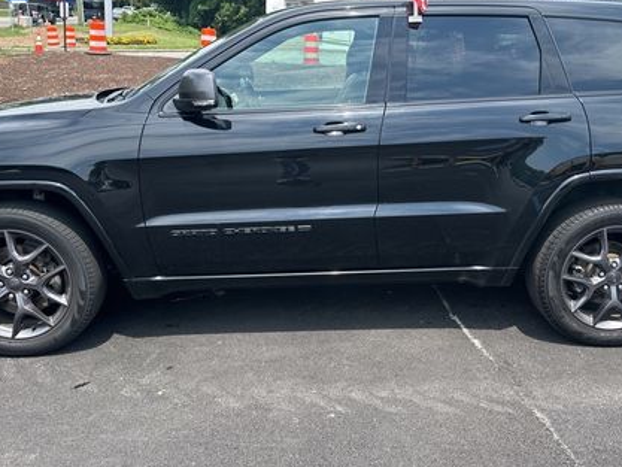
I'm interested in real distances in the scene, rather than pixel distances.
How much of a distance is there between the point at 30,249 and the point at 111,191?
0.59 meters

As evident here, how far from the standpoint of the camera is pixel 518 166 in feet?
12.2

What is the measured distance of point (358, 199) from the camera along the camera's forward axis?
12.3 feet

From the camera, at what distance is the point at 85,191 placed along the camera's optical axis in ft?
12.1

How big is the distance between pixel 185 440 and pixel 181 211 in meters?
1.22

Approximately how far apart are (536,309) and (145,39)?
1444 inches

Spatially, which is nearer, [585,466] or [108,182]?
[585,466]

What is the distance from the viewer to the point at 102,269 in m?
3.91

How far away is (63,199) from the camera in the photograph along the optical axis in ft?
12.6

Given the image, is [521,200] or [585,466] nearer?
[585,466]

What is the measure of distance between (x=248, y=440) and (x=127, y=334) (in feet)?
4.61

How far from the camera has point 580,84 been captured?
12.4 ft

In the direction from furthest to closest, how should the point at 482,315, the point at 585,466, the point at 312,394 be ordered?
the point at 482,315 → the point at 312,394 → the point at 585,466

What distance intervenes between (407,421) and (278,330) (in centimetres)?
122

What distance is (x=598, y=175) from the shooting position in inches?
147

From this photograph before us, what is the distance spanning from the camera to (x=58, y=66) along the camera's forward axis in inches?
741

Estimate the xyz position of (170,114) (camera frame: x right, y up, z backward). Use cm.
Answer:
(-74, 63, -371)

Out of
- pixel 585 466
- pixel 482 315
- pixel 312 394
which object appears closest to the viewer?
pixel 585 466

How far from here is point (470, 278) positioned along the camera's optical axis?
3.97 metres

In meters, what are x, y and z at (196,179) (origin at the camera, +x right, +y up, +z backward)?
(-0.60, 0.28, -3.68)

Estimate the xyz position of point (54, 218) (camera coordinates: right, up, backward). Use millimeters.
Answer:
(-1374, 81, -3784)

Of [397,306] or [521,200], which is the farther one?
[397,306]

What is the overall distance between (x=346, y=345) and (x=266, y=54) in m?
1.70
